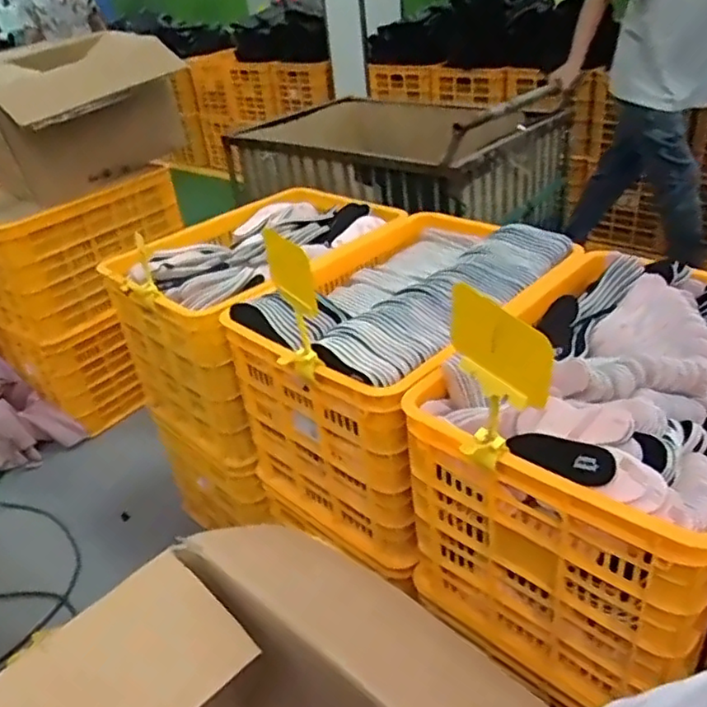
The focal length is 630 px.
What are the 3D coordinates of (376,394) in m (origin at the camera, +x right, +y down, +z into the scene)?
(0.033, 0.058, 0.891)

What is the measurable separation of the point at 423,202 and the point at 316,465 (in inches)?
39.09

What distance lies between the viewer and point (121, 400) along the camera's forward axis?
2.035 m

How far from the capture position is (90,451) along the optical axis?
1930 mm

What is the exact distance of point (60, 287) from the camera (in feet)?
5.899

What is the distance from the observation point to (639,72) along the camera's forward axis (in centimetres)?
236.2

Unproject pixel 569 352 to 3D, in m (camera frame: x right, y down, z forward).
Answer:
(0.318, -0.002, 0.925)

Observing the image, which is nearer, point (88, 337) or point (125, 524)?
point (125, 524)

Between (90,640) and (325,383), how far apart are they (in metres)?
0.446

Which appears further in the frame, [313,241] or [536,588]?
[313,241]

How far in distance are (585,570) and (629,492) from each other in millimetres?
141

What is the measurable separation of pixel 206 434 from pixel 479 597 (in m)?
0.681

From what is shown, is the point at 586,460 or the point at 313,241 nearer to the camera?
the point at 586,460

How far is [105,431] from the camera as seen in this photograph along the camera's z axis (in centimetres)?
202.5

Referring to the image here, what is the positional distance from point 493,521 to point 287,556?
0.901 ft

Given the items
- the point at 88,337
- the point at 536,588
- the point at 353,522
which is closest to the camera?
the point at 536,588

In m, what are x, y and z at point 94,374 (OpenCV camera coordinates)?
(-0.804, 0.065, 1.954)

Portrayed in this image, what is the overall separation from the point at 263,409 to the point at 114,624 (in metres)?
0.529

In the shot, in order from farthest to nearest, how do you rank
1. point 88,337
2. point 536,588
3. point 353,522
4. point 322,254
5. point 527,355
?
1. point 88,337
2. point 322,254
3. point 353,522
4. point 536,588
5. point 527,355

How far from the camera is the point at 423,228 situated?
138.3 cm

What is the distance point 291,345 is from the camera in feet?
3.338

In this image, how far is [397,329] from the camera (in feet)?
3.280

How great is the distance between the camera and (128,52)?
180.3cm
